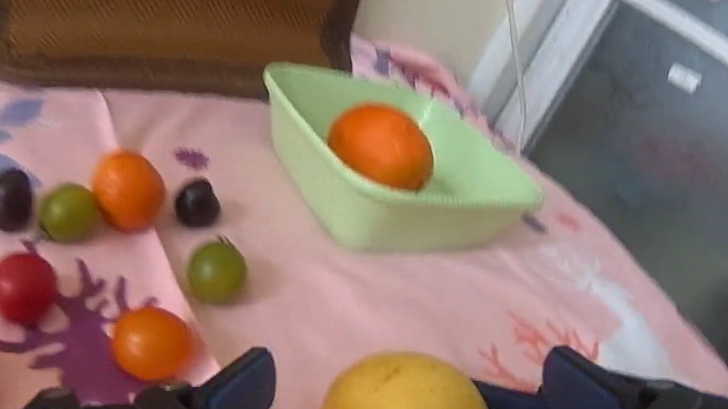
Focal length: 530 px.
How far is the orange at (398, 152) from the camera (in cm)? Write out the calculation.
Real size ≈ 7.0 cm
Edges: (337, 118), (432, 172)
Size in pixels = √((432 − 337)² + (172 − 118)²) = 109 px
Distance = focal length × real size ÷ size in pixels = 530 × 7.0 ÷ 109 = 34.0 cm
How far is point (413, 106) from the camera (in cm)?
45.2
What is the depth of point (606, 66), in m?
0.62
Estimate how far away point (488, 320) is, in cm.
31.9
